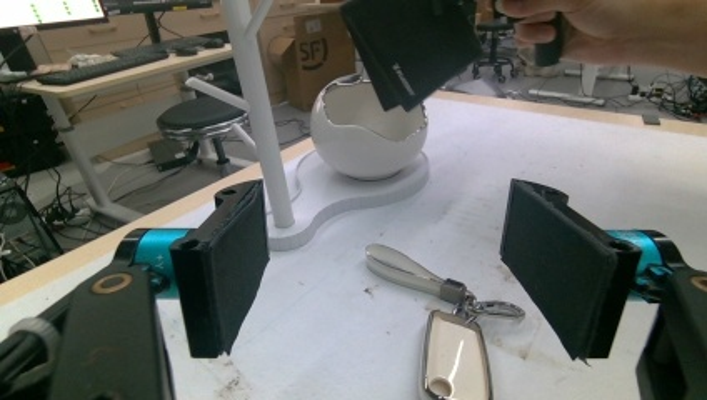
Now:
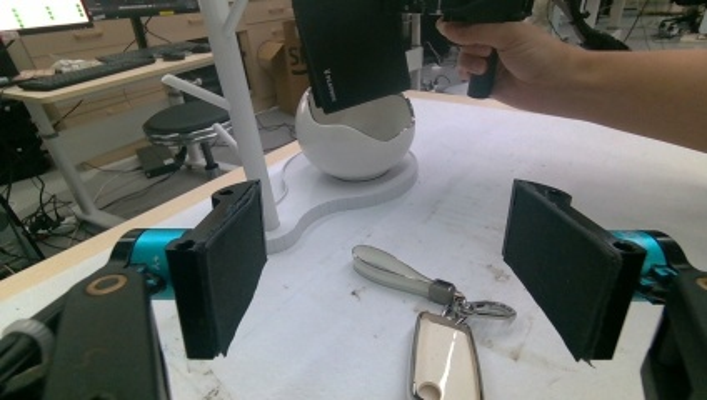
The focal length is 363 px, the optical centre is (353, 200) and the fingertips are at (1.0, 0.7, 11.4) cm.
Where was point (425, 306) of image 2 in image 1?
[436, 305]
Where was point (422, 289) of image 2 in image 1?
[434, 288]
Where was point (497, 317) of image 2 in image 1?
[507, 317]
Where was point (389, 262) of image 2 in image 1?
[401, 261]
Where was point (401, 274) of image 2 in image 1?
[412, 272]
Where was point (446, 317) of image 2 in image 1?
[456, 316]
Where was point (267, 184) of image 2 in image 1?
[283, 181]
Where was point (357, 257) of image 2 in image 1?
[370, 255]
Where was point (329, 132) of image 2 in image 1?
[343, 132]
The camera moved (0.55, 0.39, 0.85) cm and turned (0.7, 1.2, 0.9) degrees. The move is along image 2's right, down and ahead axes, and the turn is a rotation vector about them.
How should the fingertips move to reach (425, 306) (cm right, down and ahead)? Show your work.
In image 1: (436, 305)
Lens distortion: small
Corrected for the turn = (436, 305) rotated by (-0.7, -1.2, -0.9) degrees = (430, 308)
Shift in x = 430 − 425 = 5 px, too small to triangulate
Depth by eye ≈ 26.7 cm
Right of the camera = (x − centre x) × depth / focal length = (425 − 353) × 26.7 / 363 = 5.3 cm
Down from the camera = (y − centre y) × depth / focal length = (306 − 200) × 26.7 / 363 = 7.8 cm
Offset = (right, down, depth) − fingertips = (5.3, 7.8, 26.7) − (1.0, 0.7, 11.4) = (4.3, 7.1, 15.3) cm
Would closing now pinch that exact spot? no
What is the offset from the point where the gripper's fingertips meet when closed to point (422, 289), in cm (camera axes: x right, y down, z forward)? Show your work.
In image 1: (434, 288)
Lens distortion: small
Corrected for the turn = (434, 288) rotated by (-0.7, -1.2, -0.9) degrees = (428, 291)
Shift in x = 428 − 422 = 6 px, too small to triangulate
Depth by eye ≈ 27.0 cm
Right of the camera = (x − centre x) × depth / focal length = (422 − 353) × 27.0 / 363 = 5.1 cm
Down from the camera = (y − centre y) × depth / focal length = (289 − 200) × 27.0 / 363 = 6.6 cm
Offset = (right, down, depth) − fingertips = (5.1, 6.6, 27.0) − (1.0, 0.7, 11.4) = (4.1, 5.9, 15.6) cm
Would closing now pinch that exact spot? no
